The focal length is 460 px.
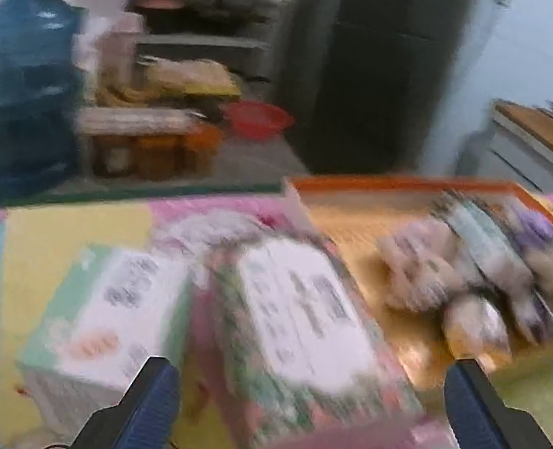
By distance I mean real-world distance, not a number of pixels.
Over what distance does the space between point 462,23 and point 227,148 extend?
1.54 m

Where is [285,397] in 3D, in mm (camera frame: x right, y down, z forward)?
(3, 77, 195)

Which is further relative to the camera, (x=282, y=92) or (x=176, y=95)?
(x=282, y=92)

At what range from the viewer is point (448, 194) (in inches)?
17.95

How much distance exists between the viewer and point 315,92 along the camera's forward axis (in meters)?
1.96

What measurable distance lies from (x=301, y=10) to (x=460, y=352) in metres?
2.10

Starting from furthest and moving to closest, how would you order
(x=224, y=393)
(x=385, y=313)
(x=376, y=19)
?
(x=376, y=19) > (x=385, y=313) > (x=224, y=393)

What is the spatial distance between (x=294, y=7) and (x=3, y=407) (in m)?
2.27

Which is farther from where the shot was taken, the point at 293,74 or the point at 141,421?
the point at 293,74

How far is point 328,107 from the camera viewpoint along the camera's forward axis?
6.588 feet

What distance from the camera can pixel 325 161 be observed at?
2.18 metres

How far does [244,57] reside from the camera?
2113 mm

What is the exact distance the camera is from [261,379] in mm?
204

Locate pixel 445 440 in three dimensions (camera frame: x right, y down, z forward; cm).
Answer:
(10.1, 13.1, 24.2)

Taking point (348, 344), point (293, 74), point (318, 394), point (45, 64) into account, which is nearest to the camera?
point (318, 394)

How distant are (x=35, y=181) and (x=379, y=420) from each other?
908mm

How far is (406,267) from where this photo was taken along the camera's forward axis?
0.33 metres

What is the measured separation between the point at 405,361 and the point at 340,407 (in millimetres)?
112

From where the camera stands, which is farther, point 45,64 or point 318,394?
point 45,64

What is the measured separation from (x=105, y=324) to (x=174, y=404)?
0.331 feet

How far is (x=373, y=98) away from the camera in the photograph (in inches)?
80.74

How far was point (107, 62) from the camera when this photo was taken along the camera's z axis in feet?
4.08

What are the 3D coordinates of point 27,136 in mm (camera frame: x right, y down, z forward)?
(-517, -184, 834)
